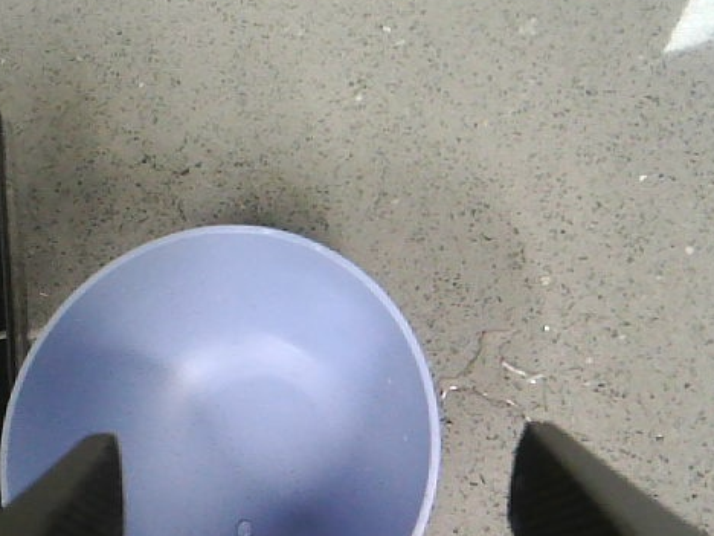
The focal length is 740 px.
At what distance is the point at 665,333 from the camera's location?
31.8cm

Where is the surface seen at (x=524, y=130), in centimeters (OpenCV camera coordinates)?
(7.8, -6.4, 35.6)

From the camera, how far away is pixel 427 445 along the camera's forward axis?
0.829 ft

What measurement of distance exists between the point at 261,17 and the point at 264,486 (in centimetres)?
23.7

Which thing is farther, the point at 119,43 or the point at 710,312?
the point at 119,43

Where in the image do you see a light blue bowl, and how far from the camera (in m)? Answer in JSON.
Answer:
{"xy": [226, 417], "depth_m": 0.313}

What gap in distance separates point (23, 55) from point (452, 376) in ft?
0.924

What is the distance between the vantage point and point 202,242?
28.1 centimetres

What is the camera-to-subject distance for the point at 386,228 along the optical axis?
1.128 feet

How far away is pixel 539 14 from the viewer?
0.378 m

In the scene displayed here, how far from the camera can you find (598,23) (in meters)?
0.373

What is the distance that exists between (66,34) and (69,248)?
12.4 cm

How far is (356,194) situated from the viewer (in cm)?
35.1

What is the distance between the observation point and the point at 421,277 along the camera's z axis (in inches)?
13.17

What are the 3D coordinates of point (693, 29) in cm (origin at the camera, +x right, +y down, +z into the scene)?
(16.0, -11.3, 36.8)

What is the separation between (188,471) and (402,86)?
8.13 inches

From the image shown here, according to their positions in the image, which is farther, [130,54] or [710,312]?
[130,54]

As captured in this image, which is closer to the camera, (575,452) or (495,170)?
(575,452)
